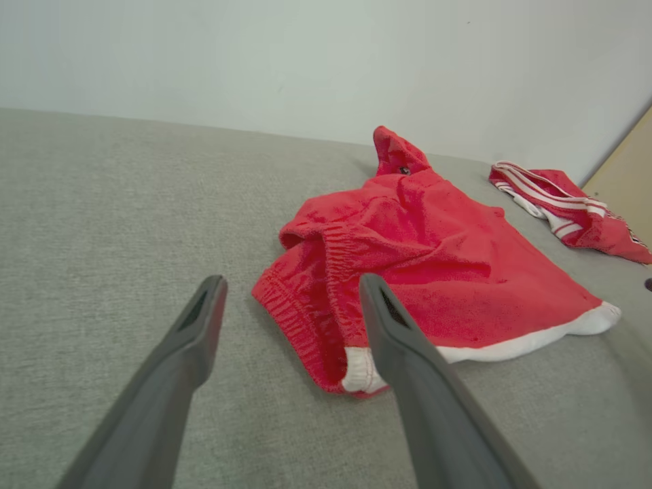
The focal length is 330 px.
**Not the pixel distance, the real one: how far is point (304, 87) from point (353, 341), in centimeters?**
About 55.0 cm.

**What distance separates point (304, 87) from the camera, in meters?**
About 0.589 m.

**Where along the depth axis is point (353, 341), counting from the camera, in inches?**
About 5.9 in.

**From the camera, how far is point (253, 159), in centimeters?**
About 29.6 cm.

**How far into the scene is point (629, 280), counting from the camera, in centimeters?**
About 40.4 cm.

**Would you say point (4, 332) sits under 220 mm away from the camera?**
Yes.

